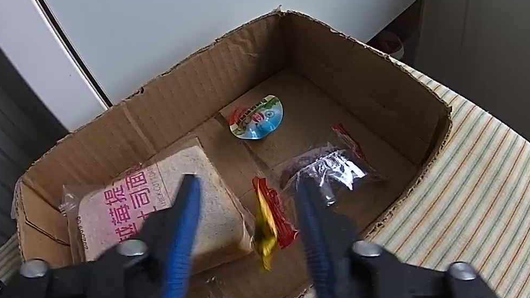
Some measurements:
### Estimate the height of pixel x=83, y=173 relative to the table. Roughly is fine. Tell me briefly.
It's 3 centimeters up.

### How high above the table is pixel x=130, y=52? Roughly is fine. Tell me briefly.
Its height is 7 centimeters.

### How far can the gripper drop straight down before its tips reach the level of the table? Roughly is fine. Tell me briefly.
The drop is 9 centimeters.

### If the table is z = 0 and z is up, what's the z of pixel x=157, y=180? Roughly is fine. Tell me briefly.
It's 4 centimeters up.

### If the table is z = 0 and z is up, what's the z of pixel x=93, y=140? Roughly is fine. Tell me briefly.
It's 5 centimeters up.

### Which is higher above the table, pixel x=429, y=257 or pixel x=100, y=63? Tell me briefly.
It's pixel x=100, y=63.

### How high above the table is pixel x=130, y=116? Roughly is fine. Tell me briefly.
Its height is 5 centimeters.

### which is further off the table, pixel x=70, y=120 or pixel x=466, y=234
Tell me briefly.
It's pixel x=70, y=120.

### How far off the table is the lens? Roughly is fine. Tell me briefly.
It's 21 centimeters up.

